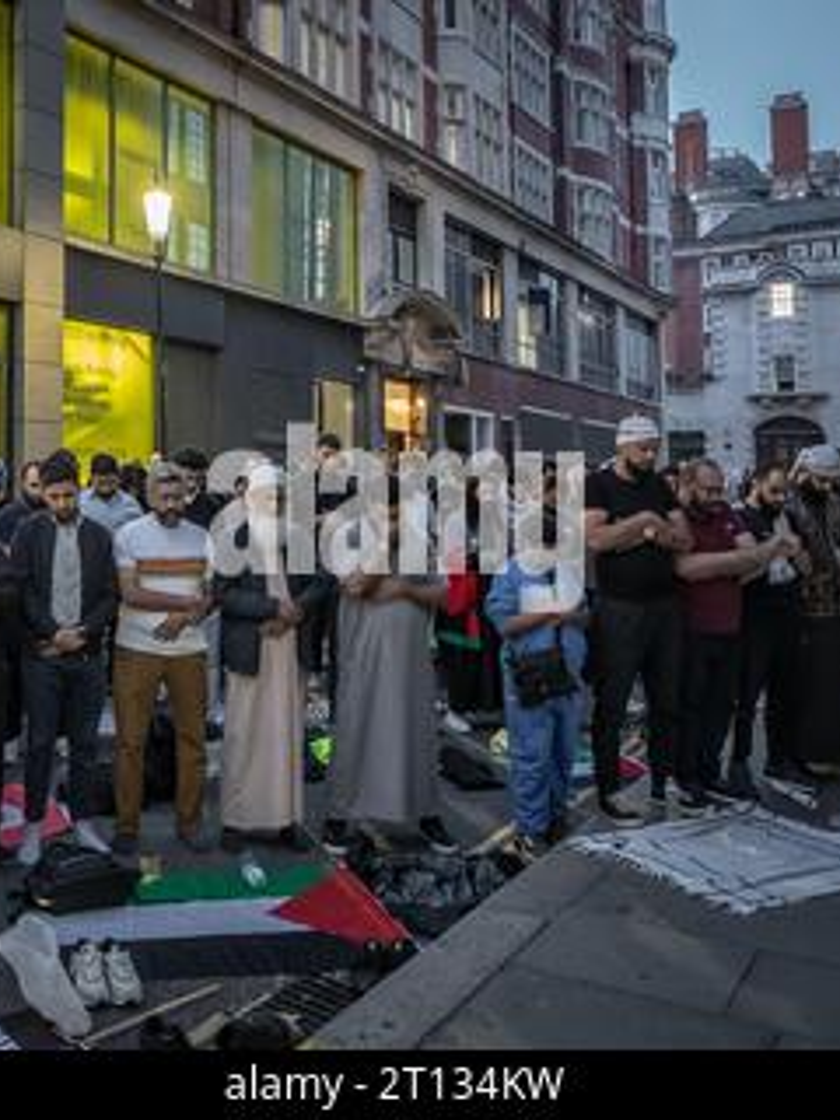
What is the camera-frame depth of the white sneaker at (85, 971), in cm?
421.1
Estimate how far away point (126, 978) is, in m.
4.215
